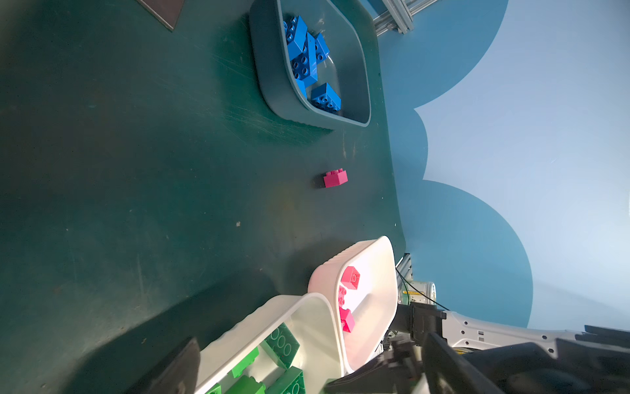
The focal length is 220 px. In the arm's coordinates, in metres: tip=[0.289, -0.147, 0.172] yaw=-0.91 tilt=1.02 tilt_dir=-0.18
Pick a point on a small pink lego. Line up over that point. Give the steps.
Small pink lego: pixel (335, 177)
Spot straight below the gripper: (166, 289)
Offset right in the image ≈ 0.242 m
Offset up in the image ≈ 0.143 m
Image right, in the arm's axes = (cos(yaw), sin(yaw)) = (cos(-0.91), sin(-0.91)) = (0.614, -0.790)
Image up, in the arm's axes = (-sin(yaw), cos(yaw)) = (0.790, 0.614)
Move = offset right · image right + offset up · image up = 0.242 · (0.614, -0.790) + 0.143 · (0.790, 0.614) = (0.262, -0.103) m
Target = tip + move = (0.289, -0.147) + (0.262, -0.103) = (0.551, -0.250) m
Distance to move = √(0.262² + (-0.103)²) = 0.282 m
Lined up to begin with (within 0.02 m)? 0.282 ≥ 0.02, so no
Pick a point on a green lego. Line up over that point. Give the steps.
Green lego: pixel (281, 345)
Spot straight below the gripper: (166, 289)
Offset right in the image ≈ 0.120 m
Offset up in the image ≈ -0.075 m
Image right, in the arm's axes = (cos(yaw), sin(yaw)) = (cos(-0.91), sin(-0.91)) = (0.614, -0.790)
Image up, in the arm's axes = (-sin(yaw), cos(yaw)) = (0.790, 0.614)
Move = offset right · image right + offset up · image up = 0.120 · (0.614, -0.790) + (-0.075) · (0.790, 0.614) = (0.014, -0.141) m
Target = tip + move = (0.289, -0.147) + (0.014, -0.141) = (0.303, -0.288) m
Distance to move = √(0.014² + (-0.141)²) = 0.142 m
Lined up to begin with (within 0.02 m)? 0.142 ≥ 0.02, so no
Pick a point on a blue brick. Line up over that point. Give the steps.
Blue brick: pixel (322, 51)
Spot straight below the gripper: (166, 289)
Offset right in the image ≈ 0.186 m
Offset up in the image ≈ 0.326 m
Image right, in the arm's axes = (cos(yaw), sin(yaw)) = (cos(-0.91), sin(-0.91)) = (0.614, -0.790)
Image up, in the arm's axes = (-sin(yaw), cos(yaw)) = (0.790, 0.614)
Move = offset right · image right + offset up · image up = 0.186 · (0.614, -0.790) + 0.326 · (0.790, 0.614) = (0.372, 0.053) m
Target = tip + move = (0.289, -0.147) + (0.372, 0.053) = (0.661, -0.094) m
Distance to move = √(0.372² + 0.053²) = 0.376 m
Lined up to begin with (within 0.02 m)? 0.376 ≥ 0.02, so no
